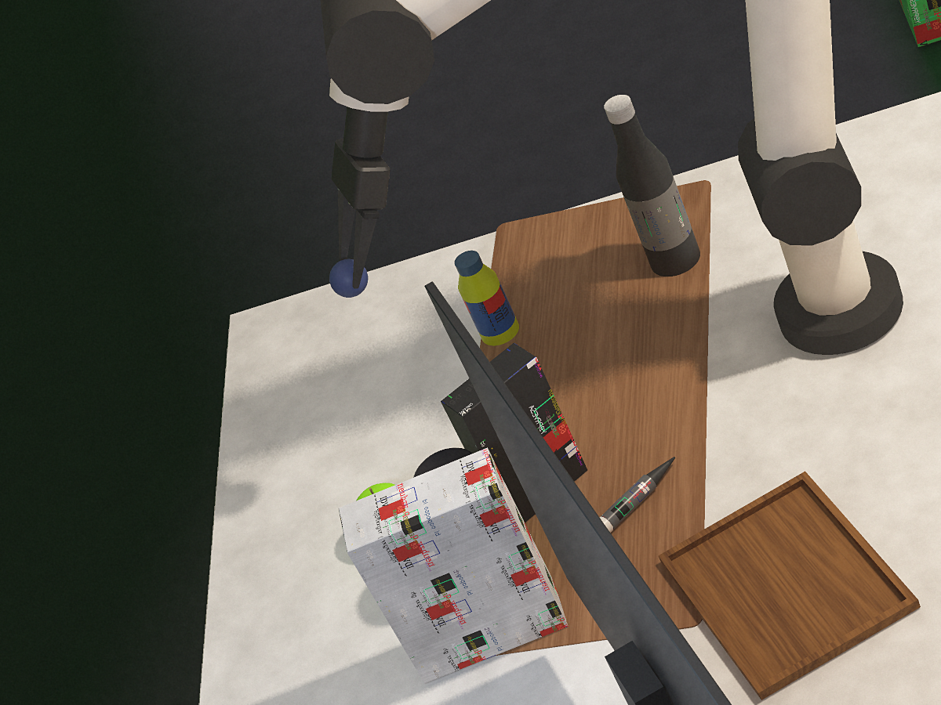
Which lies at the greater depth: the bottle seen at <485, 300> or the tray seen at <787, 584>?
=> bottle
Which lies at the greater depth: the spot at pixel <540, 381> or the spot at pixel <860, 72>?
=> spot at pixel <860, 72>
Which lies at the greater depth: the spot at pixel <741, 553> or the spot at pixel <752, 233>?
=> spot at pixel <752, 233>
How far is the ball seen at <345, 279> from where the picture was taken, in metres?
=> 1.98
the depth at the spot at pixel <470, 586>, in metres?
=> 1.86
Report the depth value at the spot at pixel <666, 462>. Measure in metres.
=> 2.01
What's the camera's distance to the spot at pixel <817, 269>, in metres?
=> 2.02
